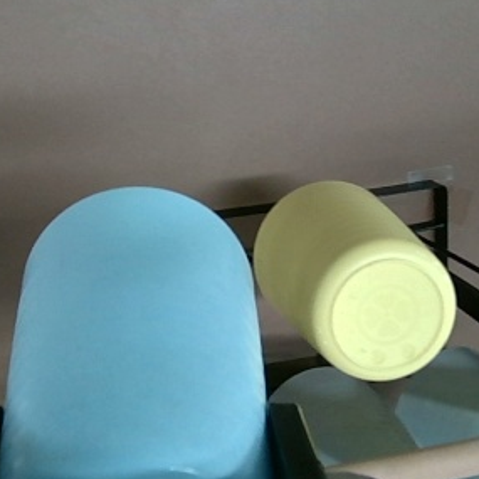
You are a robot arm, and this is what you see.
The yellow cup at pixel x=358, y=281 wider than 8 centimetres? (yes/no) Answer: No.
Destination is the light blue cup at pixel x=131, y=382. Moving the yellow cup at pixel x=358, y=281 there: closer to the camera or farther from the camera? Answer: closer
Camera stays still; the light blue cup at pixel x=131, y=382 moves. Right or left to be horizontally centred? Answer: right
